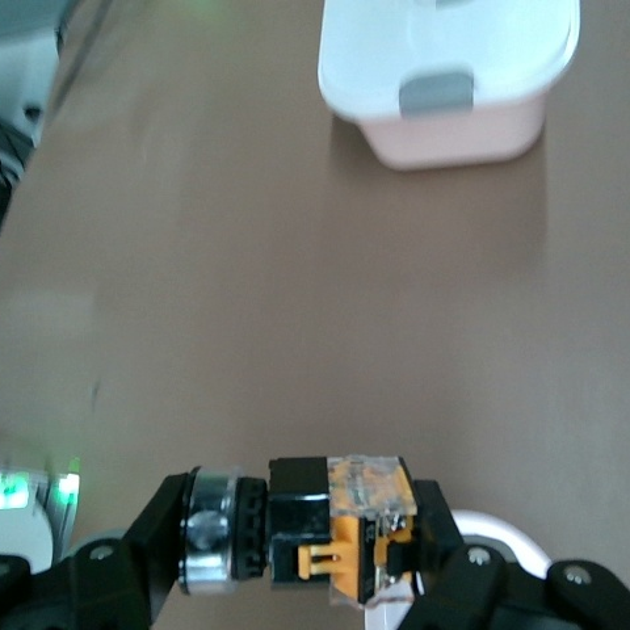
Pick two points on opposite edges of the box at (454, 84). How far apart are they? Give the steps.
Physical size ≈ 21.4 cm
Opposite edges: (319, 84), (553, 84)
Size in pixels = 553 - 319 = 234 px
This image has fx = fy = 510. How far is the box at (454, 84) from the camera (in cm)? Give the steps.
Distance from the camera = focal length · physical size / size in pixels = 510 · 21.4 / 234 = 46.6 cm
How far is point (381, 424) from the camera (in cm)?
53.7
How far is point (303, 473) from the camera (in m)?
0.151
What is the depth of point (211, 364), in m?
0.620
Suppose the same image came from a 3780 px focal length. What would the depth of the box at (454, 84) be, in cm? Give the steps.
Distance from the camera = focal length · physical size / size in pixels = 3780 · 21.4 / 234 = 345.7 cm
